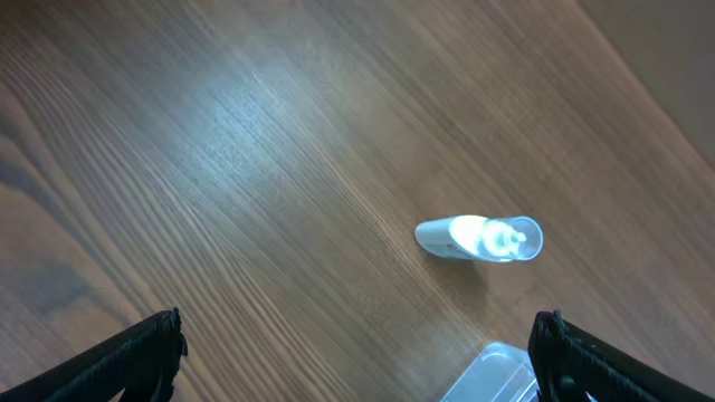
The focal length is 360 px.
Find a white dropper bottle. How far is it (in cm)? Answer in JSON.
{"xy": [465, 236], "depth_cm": 28.2}
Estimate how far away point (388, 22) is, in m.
0.399
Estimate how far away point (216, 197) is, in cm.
34.3
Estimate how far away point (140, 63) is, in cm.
34.4
